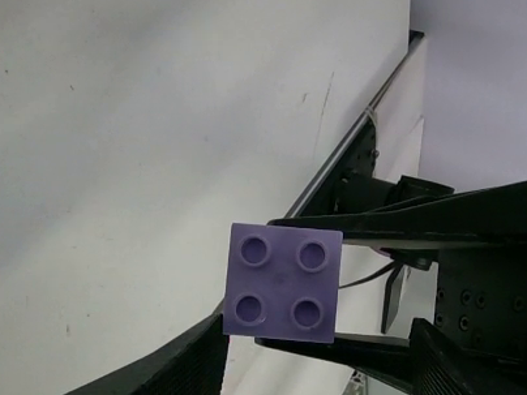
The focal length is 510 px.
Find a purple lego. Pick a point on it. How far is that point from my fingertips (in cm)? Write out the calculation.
Where the fingertips would meet: pixel (315, 323), depth ≈ 14.9 cm
Purple lego: pixel (283, 269), depth ≈ 14.1 cm
Ahead = object depth - fingertip depth = 14.1 - 14.9 = -0.8 cm
Right of the fingertips ≈ -0.8 cm
Down from the fingertips ≈ -1.6 cm
Total distance = √(ahead² + right² + down²) = √((-0.8)² + (-0.8)² + (-1.6)²) = 2.0 cm
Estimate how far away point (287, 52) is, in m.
0.394
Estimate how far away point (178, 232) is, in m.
0.339
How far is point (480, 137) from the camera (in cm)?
76.9
